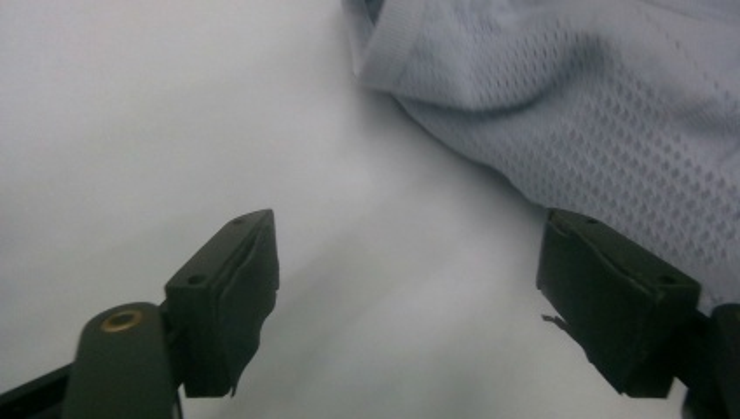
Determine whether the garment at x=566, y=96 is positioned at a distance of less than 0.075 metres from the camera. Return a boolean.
false
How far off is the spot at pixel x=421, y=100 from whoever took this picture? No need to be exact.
15 centimetres
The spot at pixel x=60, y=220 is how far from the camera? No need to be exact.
13 centimetres
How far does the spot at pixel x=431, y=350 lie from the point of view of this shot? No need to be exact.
13 centimetres
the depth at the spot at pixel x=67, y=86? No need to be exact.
15 centimetres
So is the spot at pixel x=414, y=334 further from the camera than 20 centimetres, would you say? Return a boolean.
false
